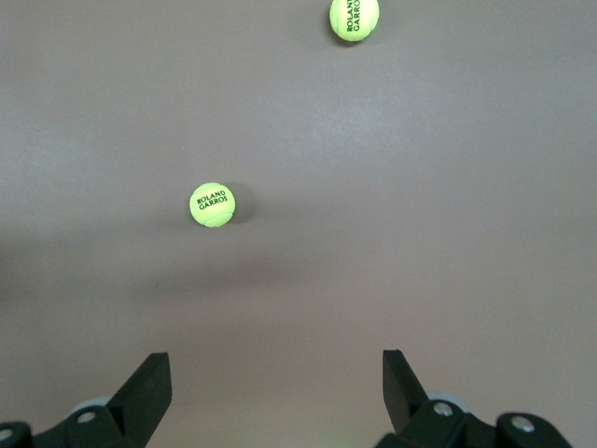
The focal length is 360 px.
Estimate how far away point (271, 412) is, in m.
0.66
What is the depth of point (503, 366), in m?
0.65
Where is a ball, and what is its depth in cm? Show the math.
Location: (212, 203)
Edge pixels: (189, 205), (234, 205)
Apparent span = 234 − 189 = 45 px
Physical span ≈ 6.5 cm
Distance = focal length × physical span ÷ apparent span = 360 × 6.5 ÷ 45 = 52.0 cm
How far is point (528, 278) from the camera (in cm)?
61.7
